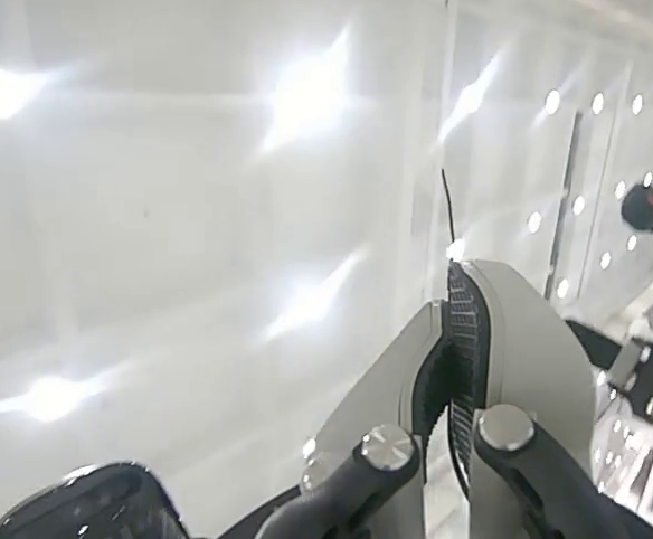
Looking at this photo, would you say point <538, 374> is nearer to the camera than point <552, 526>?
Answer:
no
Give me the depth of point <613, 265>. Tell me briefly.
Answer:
It's 6495 millimetres away.
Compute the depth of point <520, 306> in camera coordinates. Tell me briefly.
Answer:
100 millimetres or so.
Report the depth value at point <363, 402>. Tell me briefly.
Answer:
Somewhere near 97 millimetres.
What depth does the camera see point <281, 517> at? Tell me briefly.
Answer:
I'd estimate 78 millimetres.
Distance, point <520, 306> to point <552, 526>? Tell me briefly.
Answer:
Around 44 millimetres, point to point.
